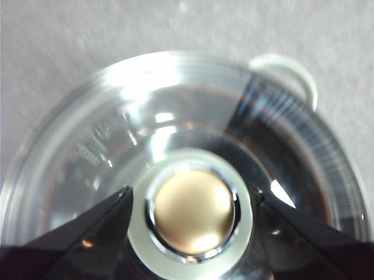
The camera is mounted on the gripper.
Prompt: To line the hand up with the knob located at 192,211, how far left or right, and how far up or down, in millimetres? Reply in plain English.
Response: Translate 1mm to the right and 2mm down.

